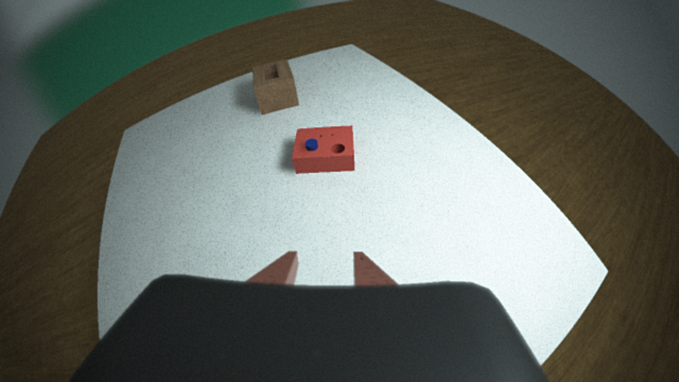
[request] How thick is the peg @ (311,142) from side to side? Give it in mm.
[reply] 22
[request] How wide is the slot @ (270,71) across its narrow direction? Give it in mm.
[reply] 32
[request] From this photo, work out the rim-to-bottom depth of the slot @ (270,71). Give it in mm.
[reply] 21
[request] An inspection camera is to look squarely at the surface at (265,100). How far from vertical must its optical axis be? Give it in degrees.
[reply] 90
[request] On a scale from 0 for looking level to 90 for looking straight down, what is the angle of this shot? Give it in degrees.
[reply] 52
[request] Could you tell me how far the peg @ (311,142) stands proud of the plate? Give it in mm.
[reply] 10
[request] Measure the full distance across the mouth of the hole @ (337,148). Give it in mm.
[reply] 25
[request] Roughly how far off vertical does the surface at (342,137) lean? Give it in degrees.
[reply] 90
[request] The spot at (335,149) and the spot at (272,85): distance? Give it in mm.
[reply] 233
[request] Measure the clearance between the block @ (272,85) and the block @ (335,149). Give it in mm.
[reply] 143
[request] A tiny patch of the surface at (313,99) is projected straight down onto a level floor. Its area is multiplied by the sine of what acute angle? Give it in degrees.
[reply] 90
